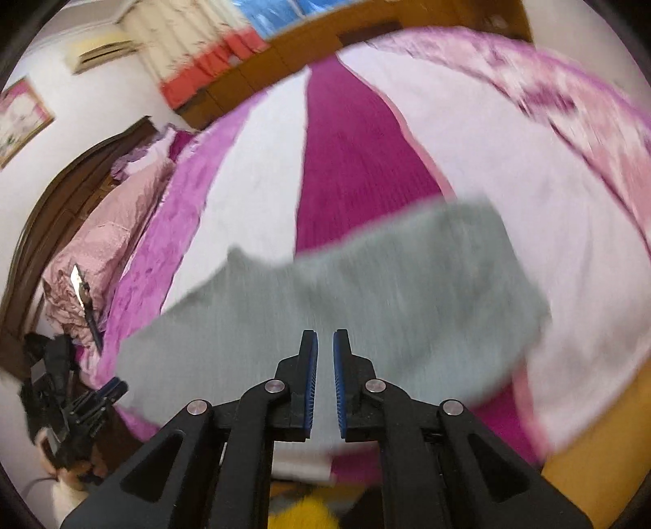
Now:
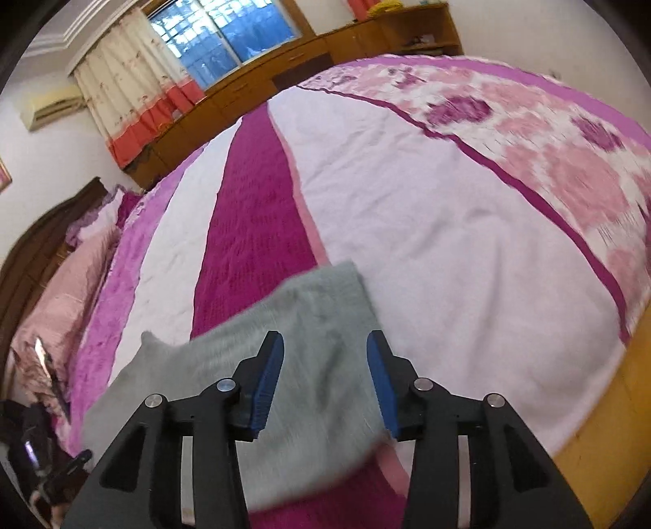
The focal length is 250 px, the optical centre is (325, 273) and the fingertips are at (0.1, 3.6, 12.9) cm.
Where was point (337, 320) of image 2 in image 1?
[486, 248]
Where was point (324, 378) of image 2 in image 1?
[473, 300]
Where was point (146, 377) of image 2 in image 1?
[228, 295]
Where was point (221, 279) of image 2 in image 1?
[332, 199]
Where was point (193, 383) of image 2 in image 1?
[298, 302]
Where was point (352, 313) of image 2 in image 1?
[498, 244]
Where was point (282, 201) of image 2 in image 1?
[391, 139]
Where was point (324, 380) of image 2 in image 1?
[472, 303]
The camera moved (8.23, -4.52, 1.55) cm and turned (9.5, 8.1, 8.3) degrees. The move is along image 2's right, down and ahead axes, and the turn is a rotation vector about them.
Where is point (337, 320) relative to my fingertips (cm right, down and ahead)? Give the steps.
Match in image 1: (486, 248)
Lens distortion: too large to triangulate
Depth by eye ≈ 16.5 cm
Right of the camera = (x − centre x) × depth / focal length = (337 − 325) × 16.5 / 250 = 0.8 cm
Down from the camera = (y − centre y) × depth / focal length = (320 − 273) × 16.5 / 250 = 3.1 cm
From the fingertips = (right, down, depth) − fingertips = (0.8, 3.1, 16.5) − (0.1, 3.6, 12.9) = (0.7, -0.5, 3.6) cm
Between the fingers? no
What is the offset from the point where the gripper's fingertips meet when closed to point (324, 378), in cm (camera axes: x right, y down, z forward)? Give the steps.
Match in image 1: (473, 300)
Lens distortion: too large to triangulate
Depth by eye ≈ 15.2 cm
Right of the camera ≈ -0.1 cm
Down from the camera ≈ 6.7 cm
From the fingertips = (right, down, depth) − fingertips = (-0.1, 6.7, 15.2) − (0.1, 3.6, 12.9) = (-0.2, 3.1, 2.3) cm
Between the fingers? no
